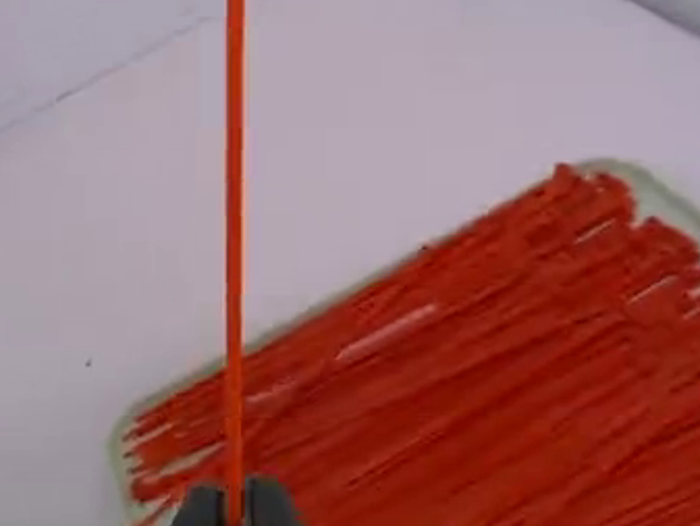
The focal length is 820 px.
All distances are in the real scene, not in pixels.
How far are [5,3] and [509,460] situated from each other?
586 millimetres

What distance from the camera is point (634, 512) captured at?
16.03 inches

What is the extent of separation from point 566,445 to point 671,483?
4.9cm

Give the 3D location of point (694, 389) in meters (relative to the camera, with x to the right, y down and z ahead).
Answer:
(0.169, 0.062, 0.435)

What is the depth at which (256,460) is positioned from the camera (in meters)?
0.470

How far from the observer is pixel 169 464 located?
1.576ft

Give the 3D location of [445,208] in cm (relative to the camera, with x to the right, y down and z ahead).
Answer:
(6.3, -3.7, 56.7)

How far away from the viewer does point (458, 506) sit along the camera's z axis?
426 millimetres

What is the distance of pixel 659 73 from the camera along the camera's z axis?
1.986 ft

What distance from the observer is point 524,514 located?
0.416m

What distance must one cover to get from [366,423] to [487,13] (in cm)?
39.6

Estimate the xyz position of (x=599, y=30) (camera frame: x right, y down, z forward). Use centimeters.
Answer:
(19.0, -18.0, 65.3)

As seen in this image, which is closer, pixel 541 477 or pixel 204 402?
pixel 541 477

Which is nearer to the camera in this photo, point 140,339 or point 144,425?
point 144,425

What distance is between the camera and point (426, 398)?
1.541 ft

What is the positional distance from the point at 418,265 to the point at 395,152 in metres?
0.119

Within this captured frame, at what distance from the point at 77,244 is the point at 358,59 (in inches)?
11.25

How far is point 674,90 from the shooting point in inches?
23.28

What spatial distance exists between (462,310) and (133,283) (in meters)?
0.242

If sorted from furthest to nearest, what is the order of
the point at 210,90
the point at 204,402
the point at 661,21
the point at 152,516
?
1. the point at 210,90
2. the point at 661,21
3. the point at 204,402
4. the point at 152,516

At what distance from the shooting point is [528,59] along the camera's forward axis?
65.0cm

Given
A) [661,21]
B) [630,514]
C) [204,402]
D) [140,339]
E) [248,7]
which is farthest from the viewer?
[248,7]

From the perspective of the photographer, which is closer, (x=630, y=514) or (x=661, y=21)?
(x=630, y=514)
